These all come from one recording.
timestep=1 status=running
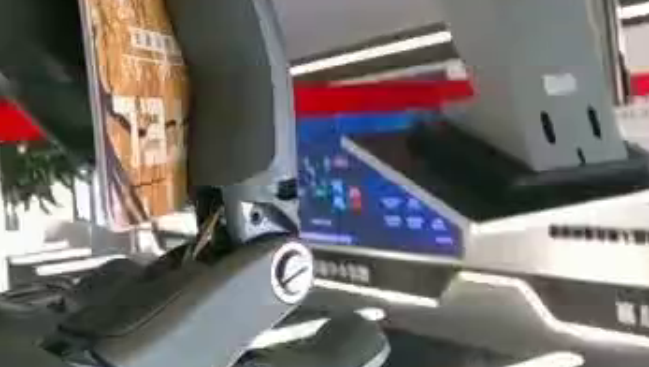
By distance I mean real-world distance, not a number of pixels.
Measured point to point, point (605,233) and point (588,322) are 0.71 meters apart.
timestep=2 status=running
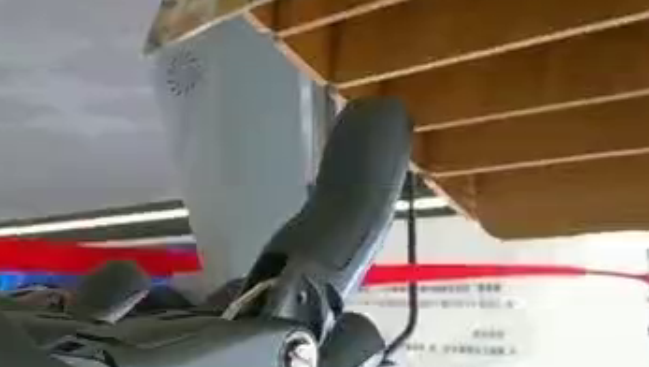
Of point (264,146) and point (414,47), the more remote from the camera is point (264,146).
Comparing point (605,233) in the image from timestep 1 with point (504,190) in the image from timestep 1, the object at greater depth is point (605,233) in the image from timestep 1.
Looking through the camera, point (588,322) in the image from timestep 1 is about 6.32 meters away.
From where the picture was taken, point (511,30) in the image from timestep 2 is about 0.20 meters away.
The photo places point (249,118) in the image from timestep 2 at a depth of 1.38 meters.
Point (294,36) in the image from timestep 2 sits 0.22 meters from the camera.
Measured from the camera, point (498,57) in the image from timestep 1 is 1.25 meters away.
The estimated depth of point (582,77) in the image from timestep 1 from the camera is 1.28 meters.
